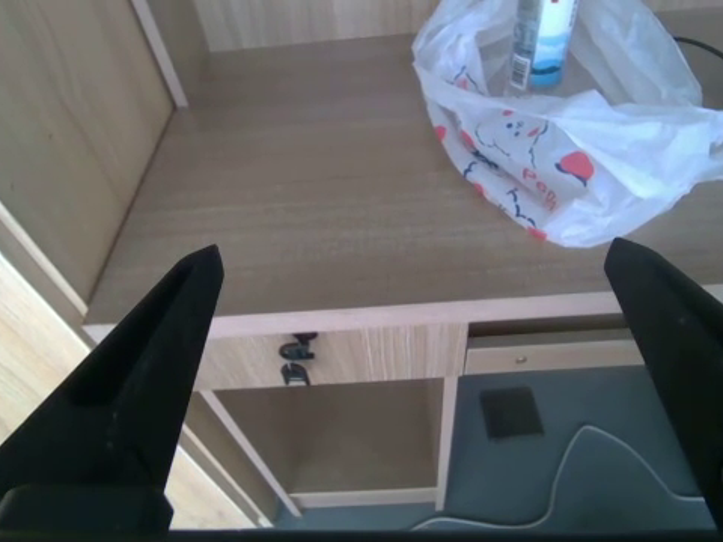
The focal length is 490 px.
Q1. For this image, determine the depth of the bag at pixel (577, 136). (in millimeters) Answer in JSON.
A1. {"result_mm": 355}

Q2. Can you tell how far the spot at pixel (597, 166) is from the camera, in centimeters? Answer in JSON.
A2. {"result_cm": 35.4}

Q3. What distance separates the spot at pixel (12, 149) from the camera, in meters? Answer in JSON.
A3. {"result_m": 0.347}

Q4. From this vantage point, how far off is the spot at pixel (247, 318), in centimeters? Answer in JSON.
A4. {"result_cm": 39.5}

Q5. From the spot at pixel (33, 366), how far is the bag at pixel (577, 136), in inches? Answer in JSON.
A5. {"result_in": 19.7}

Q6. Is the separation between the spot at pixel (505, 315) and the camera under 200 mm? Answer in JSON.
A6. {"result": false}

